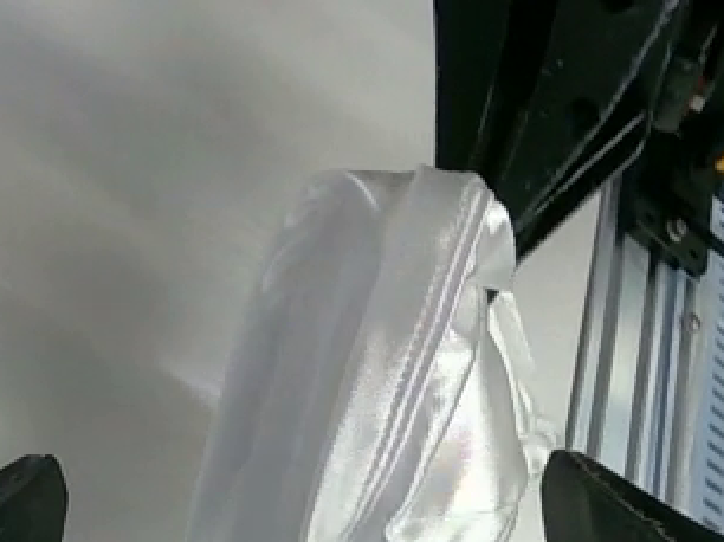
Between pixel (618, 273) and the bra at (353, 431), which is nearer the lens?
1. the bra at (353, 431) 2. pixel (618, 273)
1

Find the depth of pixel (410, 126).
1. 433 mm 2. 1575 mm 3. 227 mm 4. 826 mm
1

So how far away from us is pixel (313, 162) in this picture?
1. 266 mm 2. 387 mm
2

